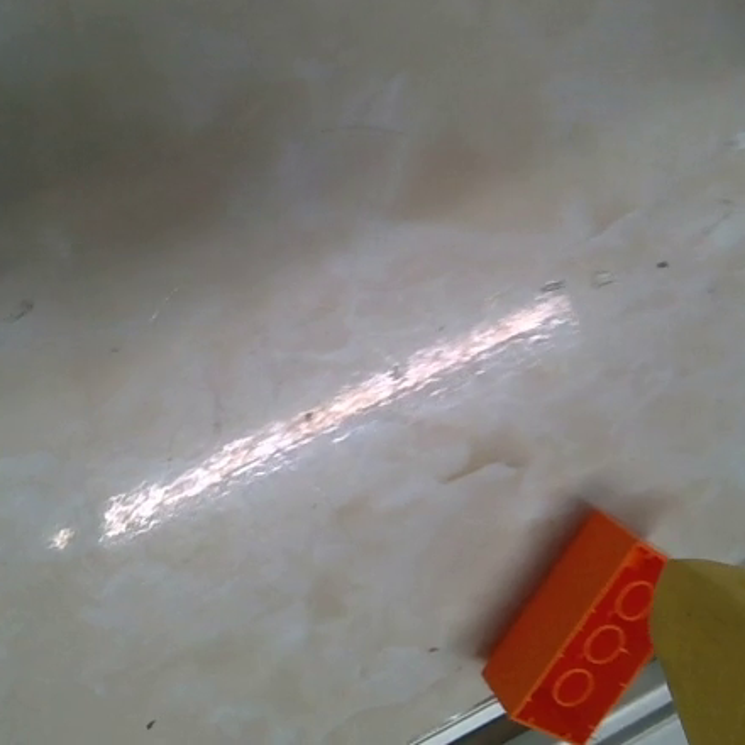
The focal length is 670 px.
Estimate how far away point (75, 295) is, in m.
0.154
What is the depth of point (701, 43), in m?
0.176
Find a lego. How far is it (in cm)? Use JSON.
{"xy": [576, 635], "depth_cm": 19.3}
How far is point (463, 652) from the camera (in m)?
0.210
